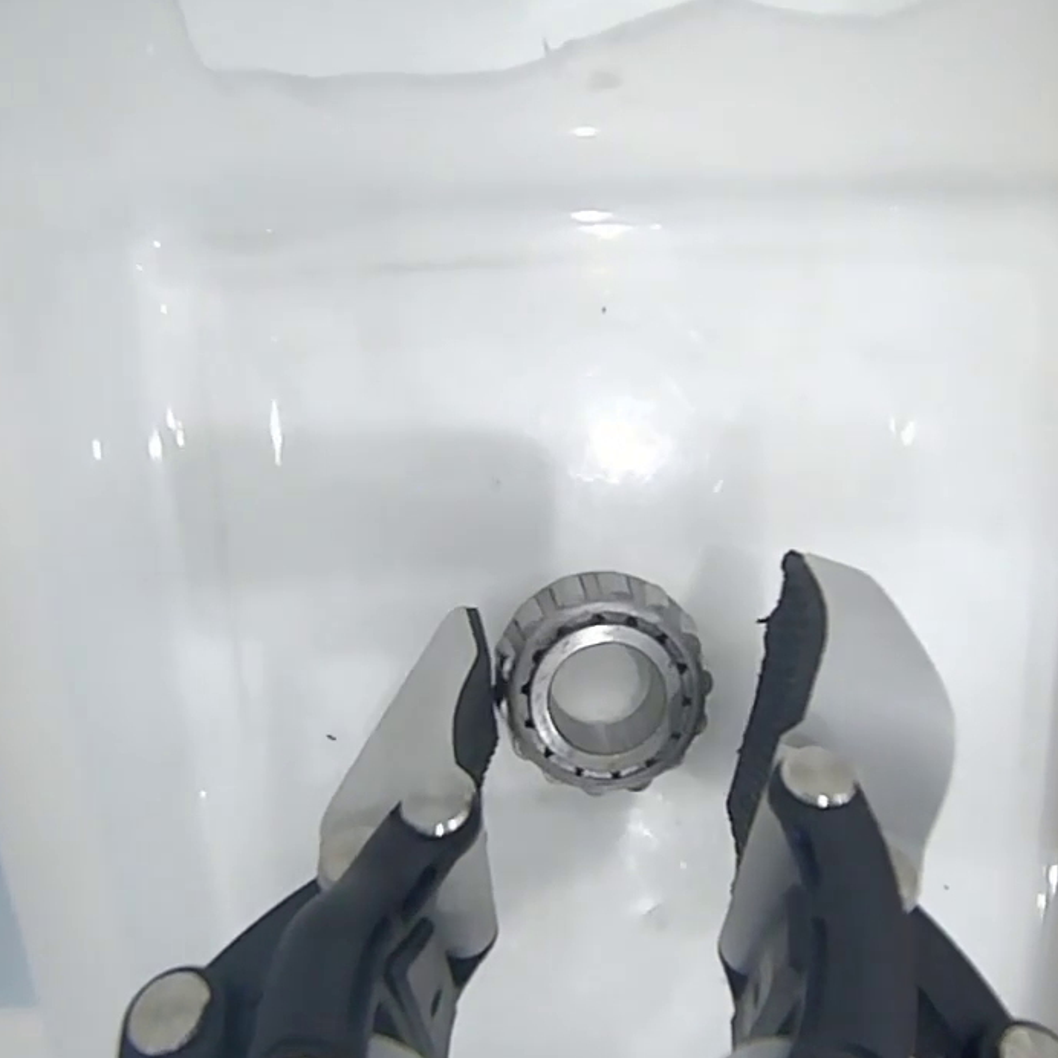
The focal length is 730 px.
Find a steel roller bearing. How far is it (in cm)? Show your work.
Position in the image: (601, 670)
Endpoints: (596, 573), (614, 789)
Size in the image = sqrt((614 - 596)**2 + (789 - 573)**2) = 217 px
True size ~ 3.7 cm
Distance = focal length * true size / size in the image = 730 * 3.7 / 217 = 12.4 cm
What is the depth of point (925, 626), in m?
0.14
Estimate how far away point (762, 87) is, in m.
0.12
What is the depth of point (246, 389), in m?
0.12
